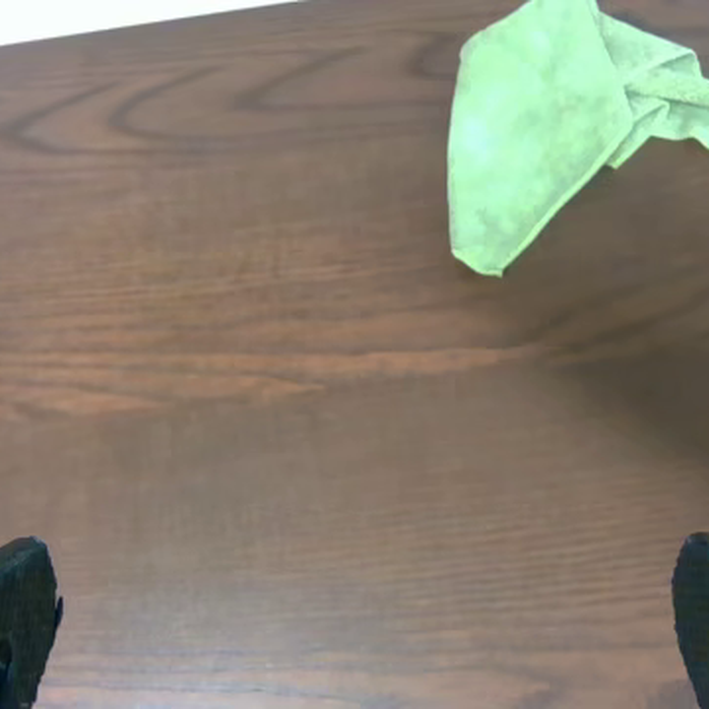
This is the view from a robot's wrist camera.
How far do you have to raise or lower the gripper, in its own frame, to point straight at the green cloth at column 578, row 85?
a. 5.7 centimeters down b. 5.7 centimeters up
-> b
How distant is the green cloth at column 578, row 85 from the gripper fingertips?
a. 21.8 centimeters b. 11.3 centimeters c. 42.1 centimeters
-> c
